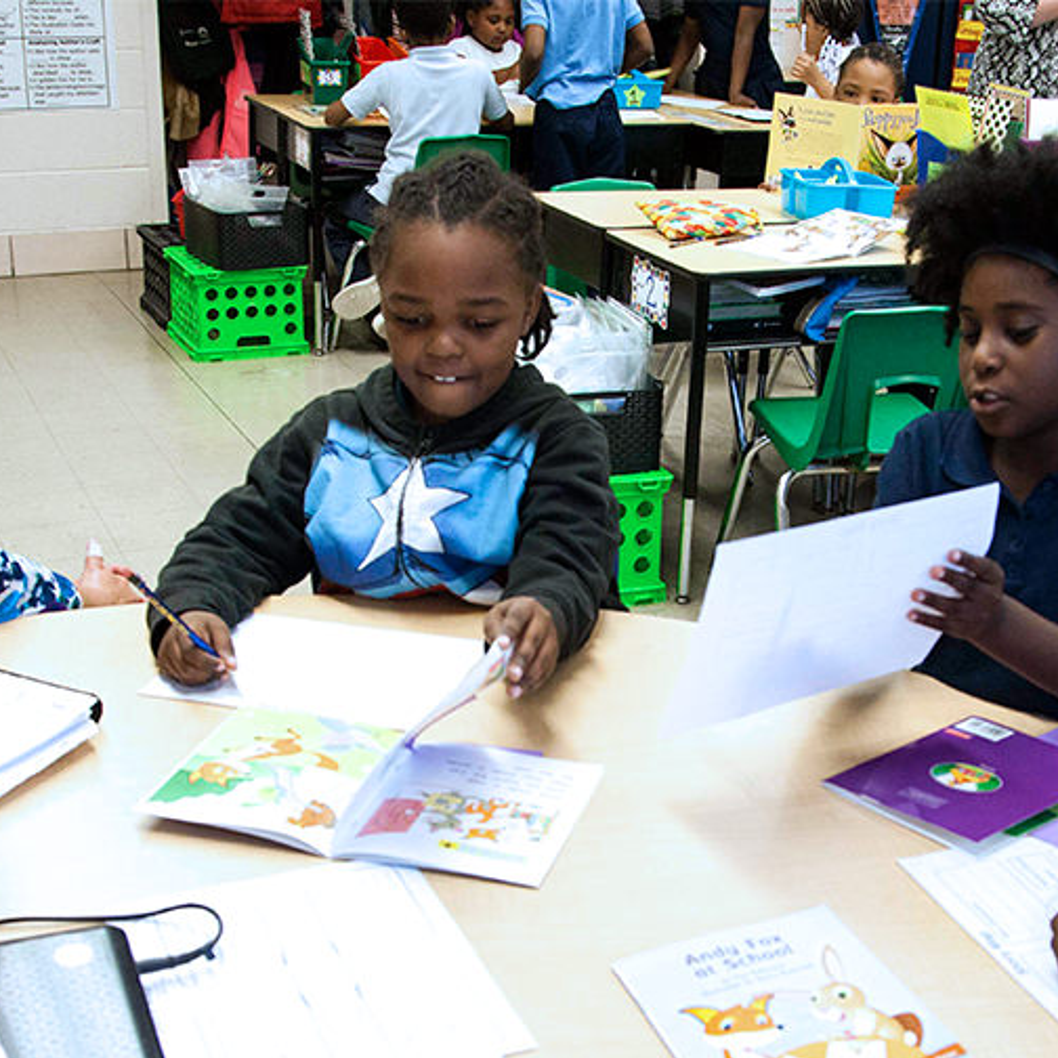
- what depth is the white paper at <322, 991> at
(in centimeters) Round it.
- ~137 centimeters.
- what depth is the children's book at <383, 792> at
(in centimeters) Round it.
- ~157 centimeters.
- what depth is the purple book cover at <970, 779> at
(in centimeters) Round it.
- ~163 centimeters.
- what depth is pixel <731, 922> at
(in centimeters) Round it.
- ~145 centimeters.
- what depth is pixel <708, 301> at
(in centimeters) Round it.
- ~342 centimeters.
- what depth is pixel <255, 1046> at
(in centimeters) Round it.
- ~132 centimeters.
